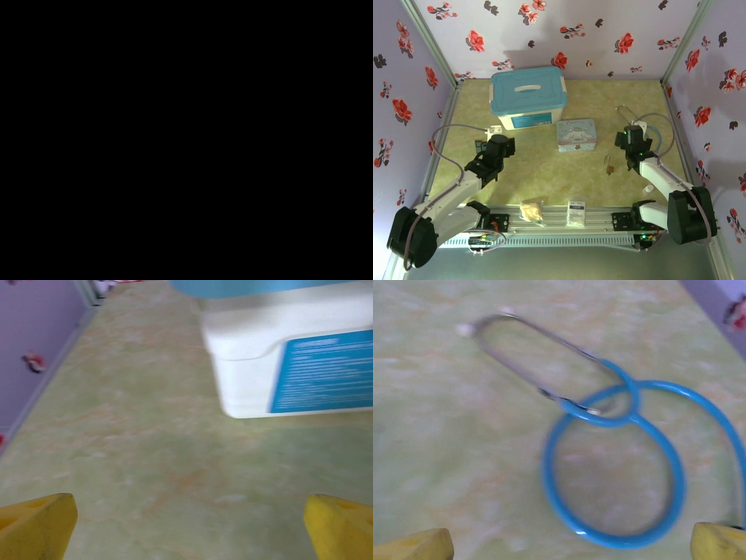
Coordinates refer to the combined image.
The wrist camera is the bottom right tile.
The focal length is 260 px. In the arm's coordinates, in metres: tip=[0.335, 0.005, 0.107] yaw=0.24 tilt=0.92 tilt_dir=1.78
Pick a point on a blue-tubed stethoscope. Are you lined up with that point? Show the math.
Blue-tubed stethoscope: at (678, 477)
Going straight down, the gripper lands at: (566, 555)
Error right in the picture ~ 0.086 m
Error up in the picture ~ 0.052 m
Picture right, in the arm's axes = (cos(yaw), sin(yaw)) = (cos(0.24), sin(0.24)) = (0.971, 0.238)
Picture up, in the arm's axes = (-sin(yaw), cos(yaw)) = (-0.238, 0.971)
Move = error right * picture right + error up * picture up = 0.086 * (0.971, 0.238) + 0.052 * (-0.238, 0.971) = (0.071, 0.071) m
Goal = tip + move = (0.335, 0.005) + (0.071, 0.071) = (0.406, 0.076) m
Length of the move = sqrt(0.071**2 + 0.071**2) = 0.100 m
Lined up (within 0.02 m)? 0.100 >= 0.02, so no
